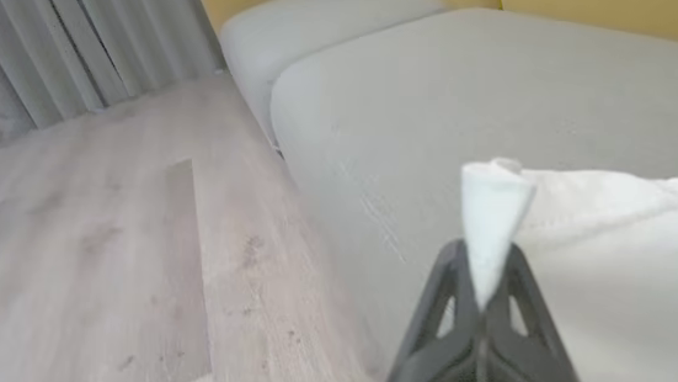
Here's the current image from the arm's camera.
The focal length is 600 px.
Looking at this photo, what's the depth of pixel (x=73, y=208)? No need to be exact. Approximately 206 centimeters.
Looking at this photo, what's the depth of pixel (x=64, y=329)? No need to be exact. Approximately 137 centimeters.
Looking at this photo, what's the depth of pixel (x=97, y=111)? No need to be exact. Approximately 329 centimeters.
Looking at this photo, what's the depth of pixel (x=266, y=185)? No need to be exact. Approximately 173 centimeters.
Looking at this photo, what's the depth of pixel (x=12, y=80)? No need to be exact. Approximately 322 centimeters.
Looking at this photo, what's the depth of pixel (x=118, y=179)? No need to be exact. Approximately 220 centimeters.
